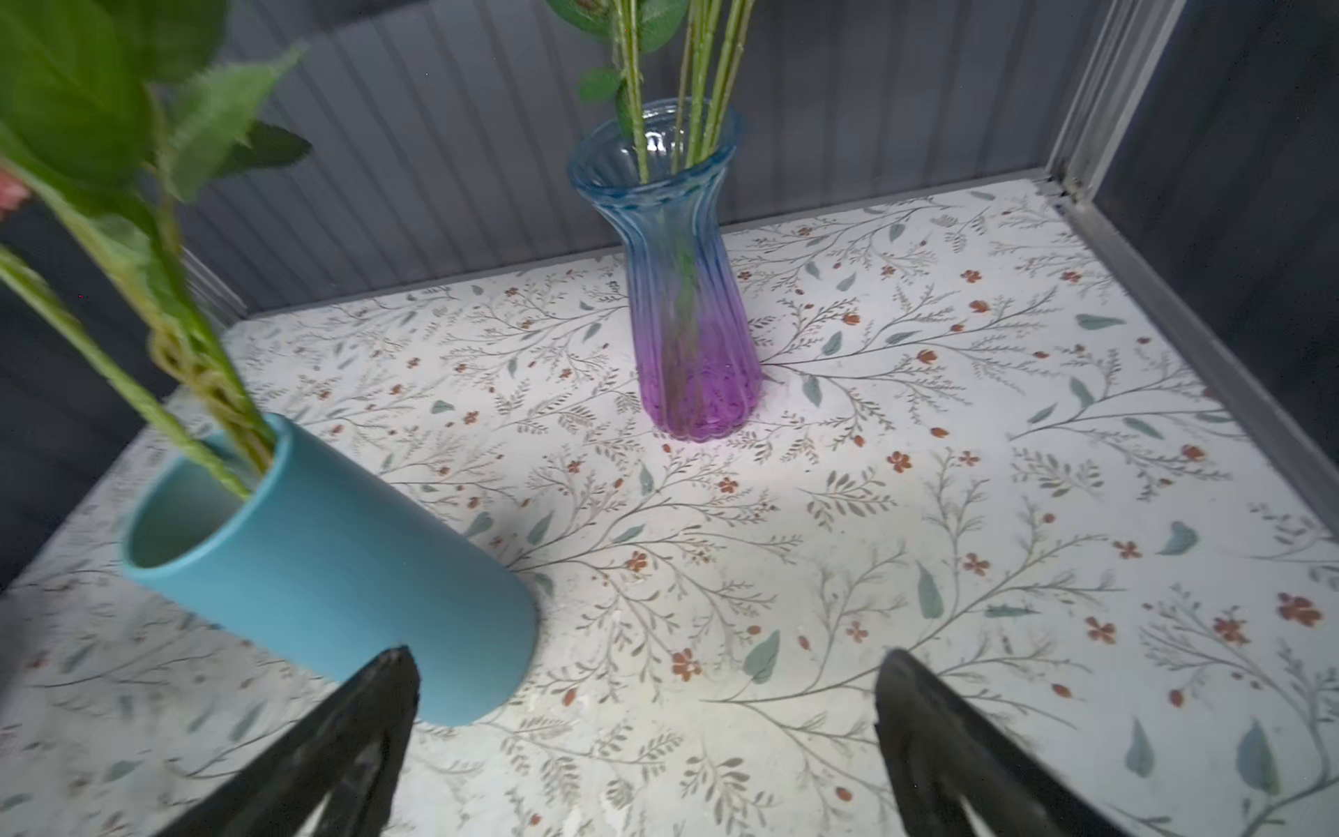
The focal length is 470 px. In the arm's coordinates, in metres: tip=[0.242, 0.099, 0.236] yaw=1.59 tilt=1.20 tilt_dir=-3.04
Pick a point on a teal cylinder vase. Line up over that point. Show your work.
Teal cylinder vase: pixel (323, 568)
Spot straight below the gripper: (735, 788)
Error right in the image ~ -0.145 m
Error up in the image ~ 0.059 m
Image right, in the arm's axes = (cos(yaw), sin(yaw)) = (cos(1.59), sin(1.59)) = (-0.019, 1.000)
Image up, in the arm's axes = (-sin(yaw), cos(yaw)) = (-1.000, -0.019)
Move = error right * image right + error up * image up = -0.145 * (-0.019, 1.000) + 0.059 * (-1.000, -0.019) = (-0.056, -0.146) m
Goal = tip + move = (0.242, 0.099) + (-0.056, -0.146) = (0.186, -0.047) m
Length of the move = sqrt((-0.056)**2 + (-0.146)**2) = 0.156 m
Already lined up (within 0.02 m)? 0.156 >= 0.02, so no
